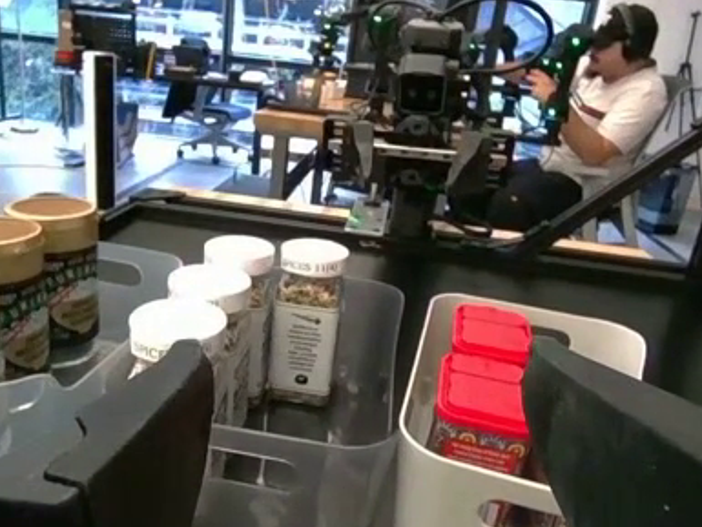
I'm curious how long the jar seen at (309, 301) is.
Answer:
11.1 centimeters.
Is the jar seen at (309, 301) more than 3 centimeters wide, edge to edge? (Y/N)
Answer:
Y.
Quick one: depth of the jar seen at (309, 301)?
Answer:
38.6 centimeters.
